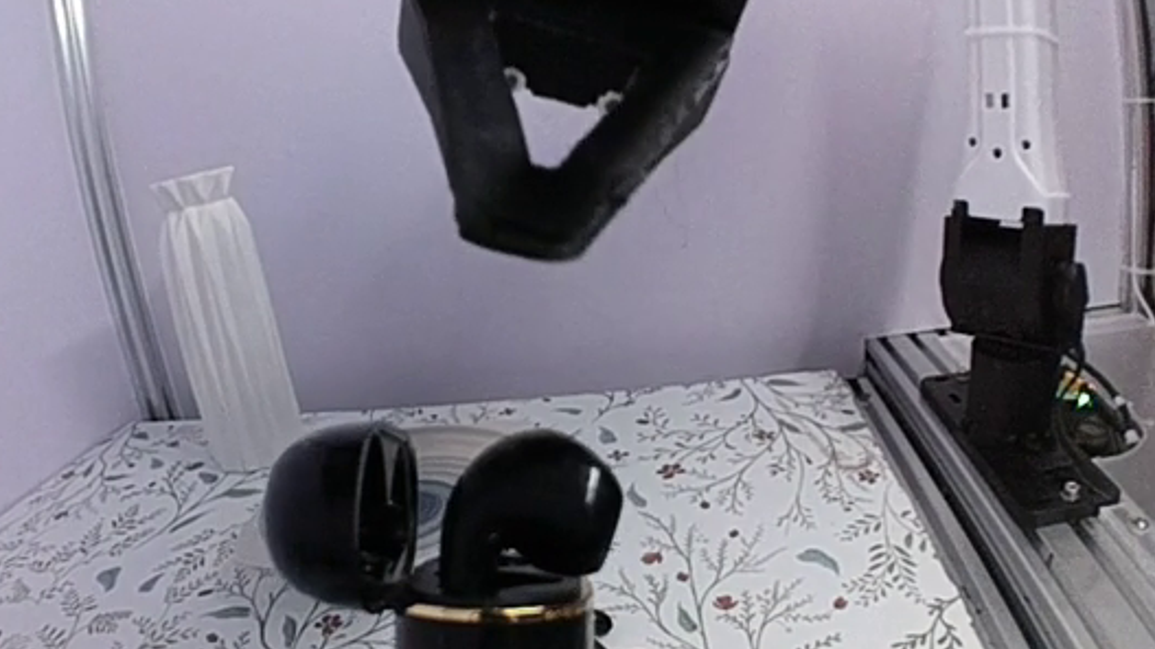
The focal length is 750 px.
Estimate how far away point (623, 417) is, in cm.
56.9
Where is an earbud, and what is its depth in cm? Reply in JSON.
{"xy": [538, 498], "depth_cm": 7.6}
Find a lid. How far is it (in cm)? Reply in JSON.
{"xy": [338, 511], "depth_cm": 7.2}
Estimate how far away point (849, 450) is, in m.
0.447
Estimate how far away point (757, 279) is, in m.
0.623
